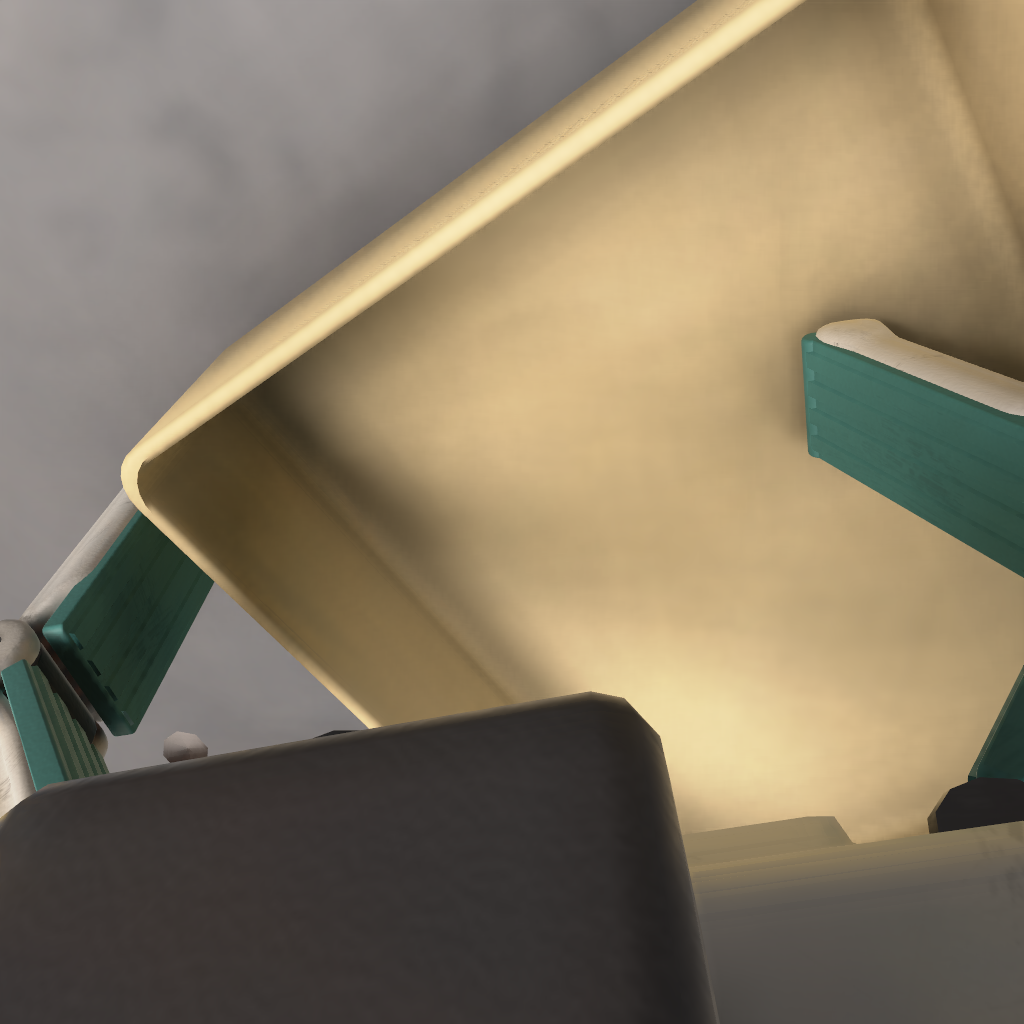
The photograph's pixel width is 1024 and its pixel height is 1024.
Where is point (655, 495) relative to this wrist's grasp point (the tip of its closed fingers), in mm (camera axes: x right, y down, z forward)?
(27, 12, 5)

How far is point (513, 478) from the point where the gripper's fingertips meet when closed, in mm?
11

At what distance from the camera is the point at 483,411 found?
0.558 ft

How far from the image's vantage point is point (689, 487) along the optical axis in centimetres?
17.6

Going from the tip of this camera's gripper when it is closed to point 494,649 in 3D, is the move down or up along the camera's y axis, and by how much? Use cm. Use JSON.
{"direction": "down", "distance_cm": 4.9}

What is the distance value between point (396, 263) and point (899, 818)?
19.8cm

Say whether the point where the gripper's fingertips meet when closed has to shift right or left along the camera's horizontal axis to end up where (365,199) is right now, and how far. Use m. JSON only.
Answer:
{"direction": "left", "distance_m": 0.029}

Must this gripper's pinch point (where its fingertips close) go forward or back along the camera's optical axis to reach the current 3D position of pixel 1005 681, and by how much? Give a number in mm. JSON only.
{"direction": "forward", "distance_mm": 25}

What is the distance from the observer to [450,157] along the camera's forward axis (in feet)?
0.483

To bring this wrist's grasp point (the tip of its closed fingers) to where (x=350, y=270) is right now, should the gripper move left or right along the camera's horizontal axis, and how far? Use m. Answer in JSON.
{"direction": "left", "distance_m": 0.028}

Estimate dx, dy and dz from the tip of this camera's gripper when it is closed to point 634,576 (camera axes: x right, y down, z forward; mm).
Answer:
(24, 30, 17)

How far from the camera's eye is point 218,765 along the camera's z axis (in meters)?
0.039

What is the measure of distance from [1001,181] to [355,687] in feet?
0.455

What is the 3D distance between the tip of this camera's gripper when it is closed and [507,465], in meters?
0.008

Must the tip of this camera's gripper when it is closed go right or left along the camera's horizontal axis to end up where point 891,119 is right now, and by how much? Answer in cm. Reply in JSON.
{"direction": "right", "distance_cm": 5.8}

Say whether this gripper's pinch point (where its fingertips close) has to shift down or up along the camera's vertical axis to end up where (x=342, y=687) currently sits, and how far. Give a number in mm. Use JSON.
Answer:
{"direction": "down", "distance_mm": 48}

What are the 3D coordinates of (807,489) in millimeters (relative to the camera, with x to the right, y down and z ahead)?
(60, -5, 174)

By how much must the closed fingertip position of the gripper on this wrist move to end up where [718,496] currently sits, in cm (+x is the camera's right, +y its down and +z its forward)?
(4.0, 1.2, 0.4)

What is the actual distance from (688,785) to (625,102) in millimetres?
176

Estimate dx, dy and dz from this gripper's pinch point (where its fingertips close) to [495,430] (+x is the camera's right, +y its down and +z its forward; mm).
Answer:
(-6, -1, 0)
